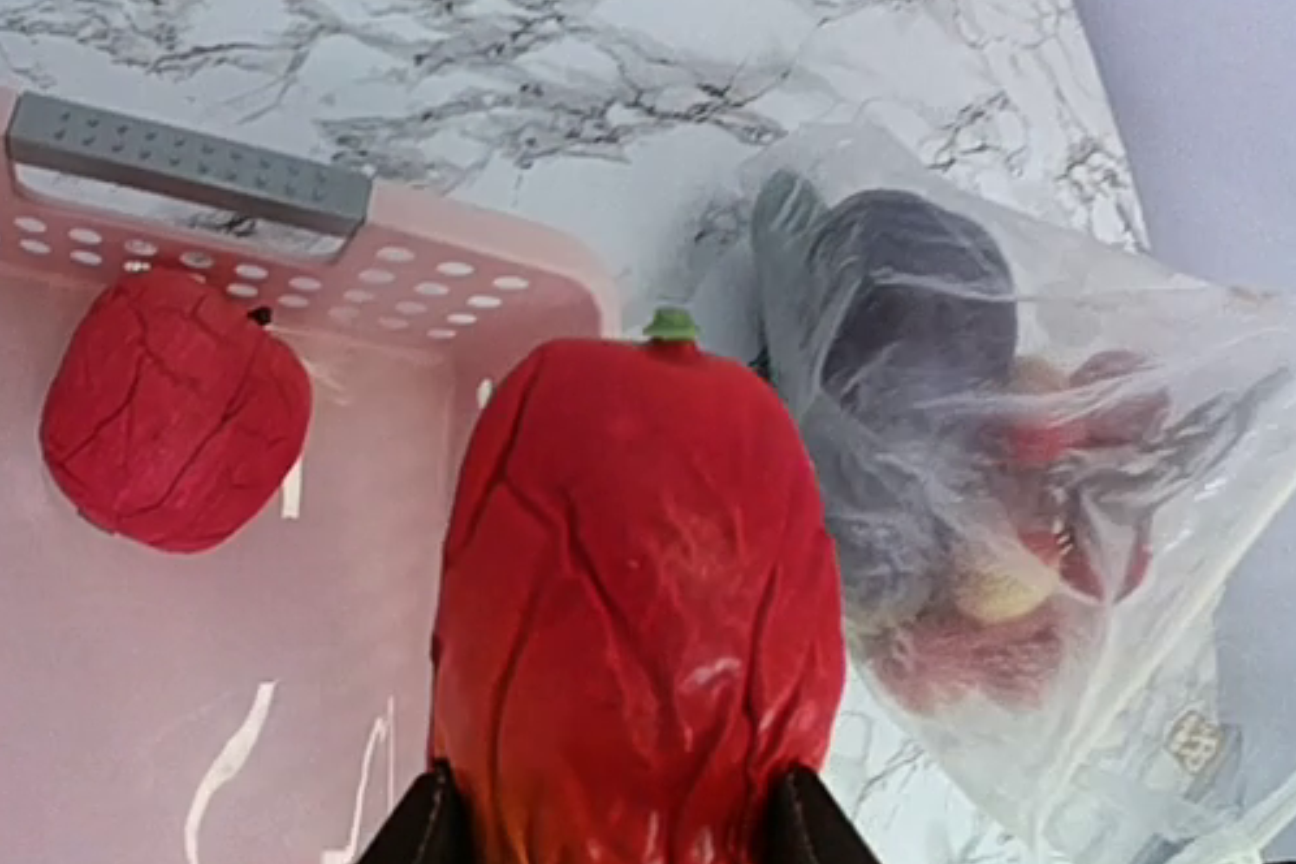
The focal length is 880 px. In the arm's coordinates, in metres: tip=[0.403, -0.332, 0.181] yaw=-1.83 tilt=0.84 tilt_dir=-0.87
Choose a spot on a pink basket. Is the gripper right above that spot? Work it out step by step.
Pink basket: at (9, 698)
Spot straight below the gripper: (615, 810)
Offset right in the image: about -0.085 m
Offset up in the image: about -0.016 m (as if seen from straight overhead; perspective puts the point's pixel above the landing spot)
Image right, in the arm's axes = (cos(yaw), sin(yaw)) = (cos(-1.83), sin(-1.83)) = (-0.256, -0.967)
Image up, in the arm's axes = (-sin(yaw), cos(yaw)) = (0.967, -0.256)
Move = offset right * image right + offset up * image up = -0.085 * (-0.256, -0.967) + (-0.016) * (0.967, -0.256) = (0.006, 0.086) m
Goal = tip + move = (0.403, -0.332) + (0.006, 0.086) = (0.409, -0.246) m
Length of the move = sqrt(0.006^2 + 0.086^2) = 0.086 m
Lined up (within 0.02 m)? 0.086 >= 0.02, so no
